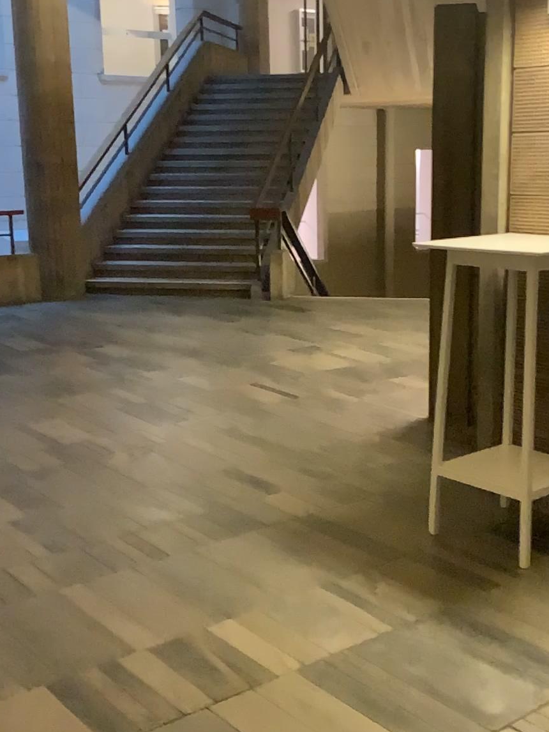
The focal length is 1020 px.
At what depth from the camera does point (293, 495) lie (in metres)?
4.54

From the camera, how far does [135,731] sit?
9.00 feet

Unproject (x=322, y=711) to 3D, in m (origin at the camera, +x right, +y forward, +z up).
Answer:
(0.13, 2.81, -0.95)

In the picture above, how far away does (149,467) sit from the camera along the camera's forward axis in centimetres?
496

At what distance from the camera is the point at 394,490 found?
457 cm

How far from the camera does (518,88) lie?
4131mm

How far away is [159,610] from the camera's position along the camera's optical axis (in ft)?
11.3

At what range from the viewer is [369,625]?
10.9 ft

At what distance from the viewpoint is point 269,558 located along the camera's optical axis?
3.87 metres

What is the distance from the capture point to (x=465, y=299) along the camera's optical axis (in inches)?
175

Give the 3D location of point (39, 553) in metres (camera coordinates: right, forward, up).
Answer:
(-0.89, 3.94, -0.71)
